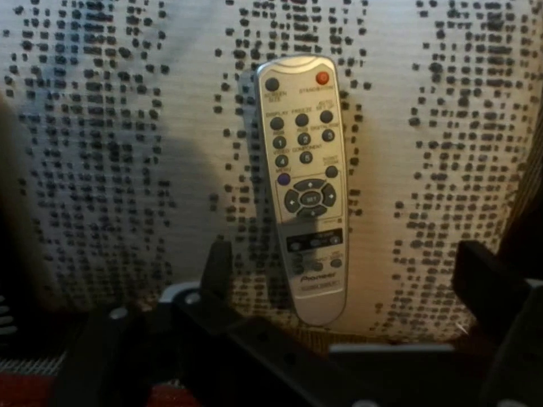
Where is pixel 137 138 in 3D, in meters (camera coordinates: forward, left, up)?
(0.246, 0.080, 0.038)

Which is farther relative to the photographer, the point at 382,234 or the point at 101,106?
the point at 382,234

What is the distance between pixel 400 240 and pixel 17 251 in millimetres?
259

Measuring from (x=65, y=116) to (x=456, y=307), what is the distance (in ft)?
0.959

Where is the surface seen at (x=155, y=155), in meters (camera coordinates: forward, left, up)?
(0.248, 0.069, 0.029)

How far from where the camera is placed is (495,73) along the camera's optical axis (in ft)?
0.850

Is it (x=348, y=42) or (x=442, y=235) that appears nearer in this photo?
(x=348, y=42)

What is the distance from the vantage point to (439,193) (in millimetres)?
273

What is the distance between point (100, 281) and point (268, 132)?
16.0 centimetres

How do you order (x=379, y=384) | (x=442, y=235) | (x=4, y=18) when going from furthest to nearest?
1. (x=442, y=235)
2. (x=4, y=18)
3. (x=379, y=384)

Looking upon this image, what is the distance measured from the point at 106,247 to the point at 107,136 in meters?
0.075

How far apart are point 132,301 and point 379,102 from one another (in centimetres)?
22.1

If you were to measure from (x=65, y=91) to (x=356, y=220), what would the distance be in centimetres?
19.4

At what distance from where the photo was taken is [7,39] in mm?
236

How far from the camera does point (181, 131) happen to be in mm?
246

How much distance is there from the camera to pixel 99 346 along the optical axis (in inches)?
3.68

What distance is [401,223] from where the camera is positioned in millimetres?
277

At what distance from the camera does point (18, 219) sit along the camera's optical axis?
0.268 m

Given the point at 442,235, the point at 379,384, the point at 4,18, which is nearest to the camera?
the point at 379,384

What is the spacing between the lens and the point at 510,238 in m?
0.455

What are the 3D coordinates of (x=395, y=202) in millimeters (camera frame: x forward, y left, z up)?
(272, -81, 1)

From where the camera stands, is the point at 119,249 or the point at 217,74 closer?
the point at 217,74

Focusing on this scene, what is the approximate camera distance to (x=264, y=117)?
240mm
